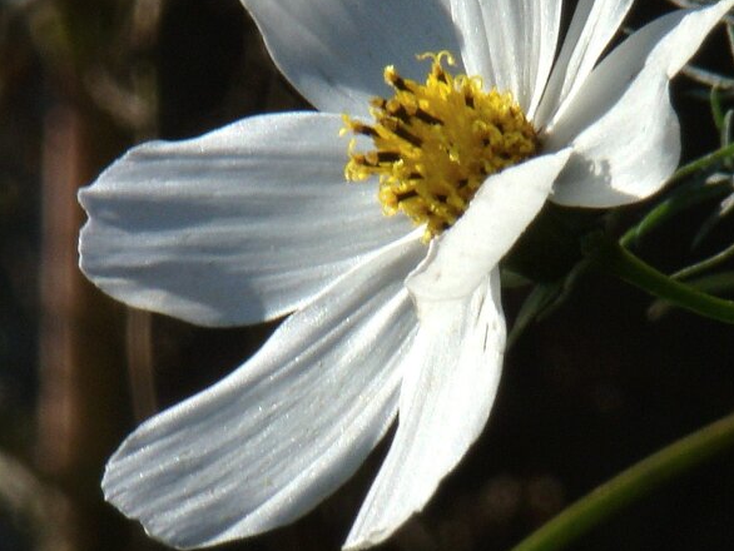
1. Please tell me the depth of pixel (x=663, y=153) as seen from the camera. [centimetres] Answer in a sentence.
The distance between the lens and pixel (x=663, y=153) is 15.1 centimetres.
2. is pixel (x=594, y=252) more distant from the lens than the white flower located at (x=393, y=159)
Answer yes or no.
no
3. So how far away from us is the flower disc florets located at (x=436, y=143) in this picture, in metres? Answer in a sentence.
Measured from the camera, the flower disc florets located at (x=436, y=143) is 0.189 metres away.
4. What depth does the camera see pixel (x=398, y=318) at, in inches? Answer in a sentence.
From the viewpoint of this photo, pixel (x=398, y=318) is 7.2 inches away.
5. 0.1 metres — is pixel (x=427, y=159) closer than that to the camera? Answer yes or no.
no
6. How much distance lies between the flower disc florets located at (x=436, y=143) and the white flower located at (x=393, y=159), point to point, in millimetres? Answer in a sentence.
In the real scene, the flower disc florets located at (x=436, y=143) and the white flower located at (x=393, y=159) are separated by 4 millimetres, point to point.
